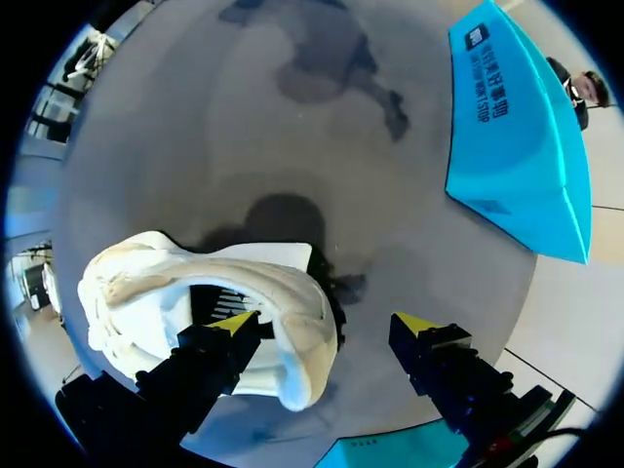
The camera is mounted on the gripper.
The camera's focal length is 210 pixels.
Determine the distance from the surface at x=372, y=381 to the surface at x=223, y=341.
Approx. 9.0 in
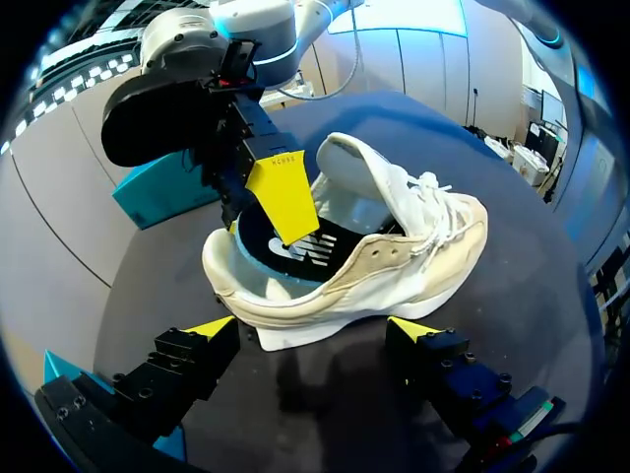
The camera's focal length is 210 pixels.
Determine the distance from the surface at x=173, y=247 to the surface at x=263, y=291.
Approx. 11.8 in
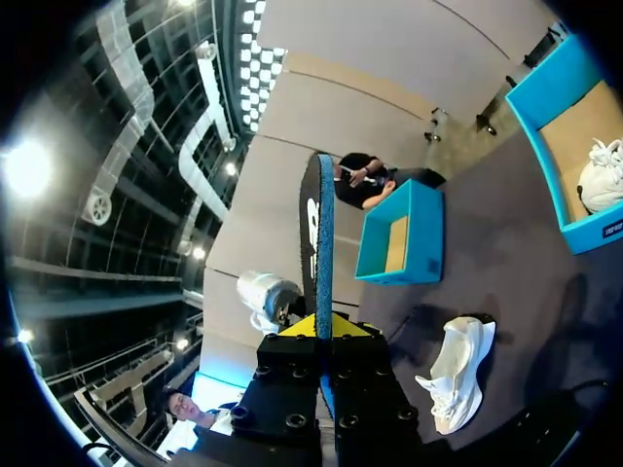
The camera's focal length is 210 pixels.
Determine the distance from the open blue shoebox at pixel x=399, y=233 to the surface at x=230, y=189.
Approx. 238.4 in
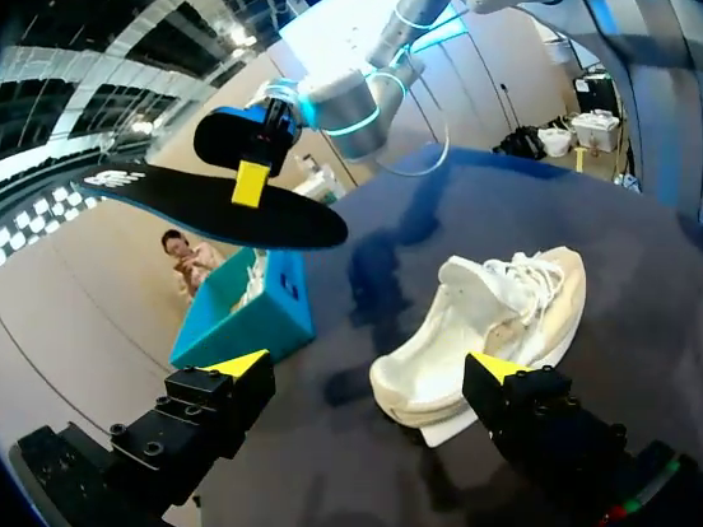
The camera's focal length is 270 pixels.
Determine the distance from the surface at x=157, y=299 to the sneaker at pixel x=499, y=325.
Approx. 98.2 in
